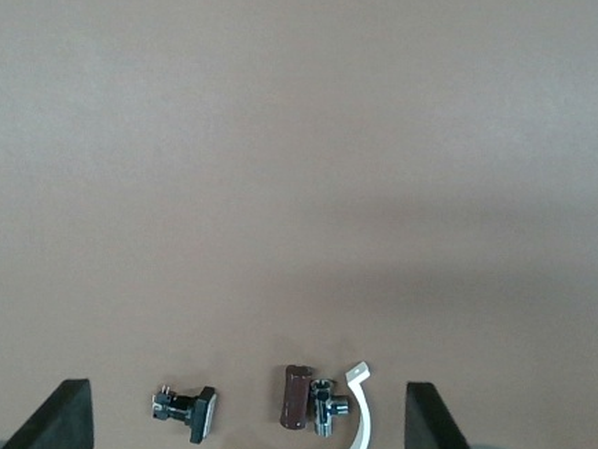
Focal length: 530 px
Q1. whats the distance to the dark brown clip near x=294, y=397 from the gripper fingers
(in centimetres) Leave out the unit.
A1. 42.1

